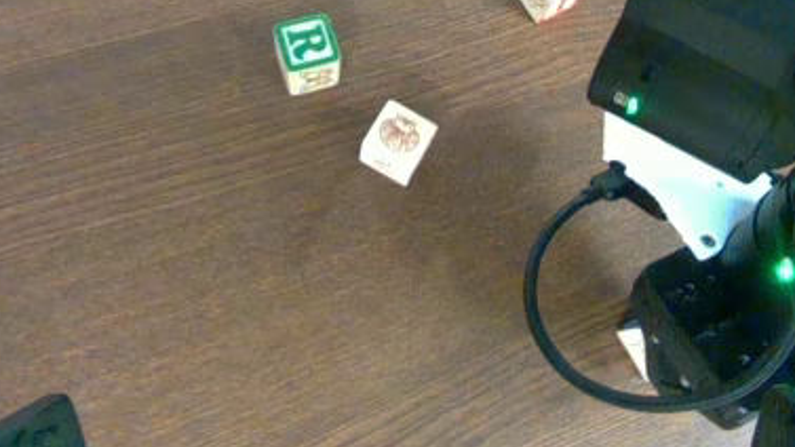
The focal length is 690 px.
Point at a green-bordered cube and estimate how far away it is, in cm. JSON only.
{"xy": [306, 39], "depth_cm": 36.7}
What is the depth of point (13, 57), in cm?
37.3
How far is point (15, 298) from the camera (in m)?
0.34
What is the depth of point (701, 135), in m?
0.21
